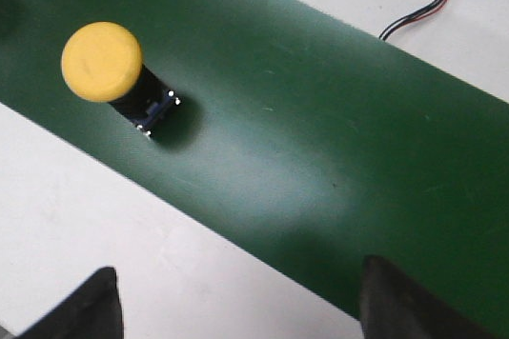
left shift needed to align gripper with the yellow button at pixel column 101, row 62?
yep
The yellow button at pixel column 101, row 62: still ahead of the fingertips after they advance 20cm in the direction they face?
nope
Which direction along the image's vertical axis must the gripper shift to point at the yellow button at pixel column 101, row 62?
up
